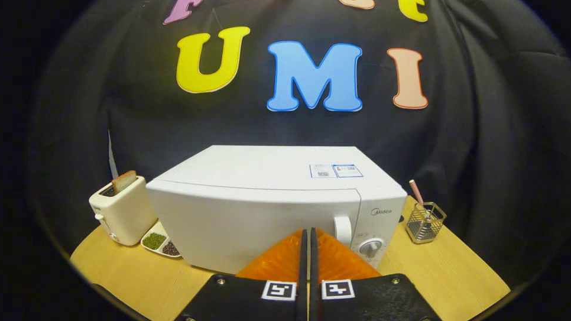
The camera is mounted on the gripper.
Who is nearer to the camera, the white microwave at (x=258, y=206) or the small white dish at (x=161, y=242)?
the white microwave

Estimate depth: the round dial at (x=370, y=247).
25.7 centimeters

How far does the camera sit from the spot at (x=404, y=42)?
53.1 centimeters

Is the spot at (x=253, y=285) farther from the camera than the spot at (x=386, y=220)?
no

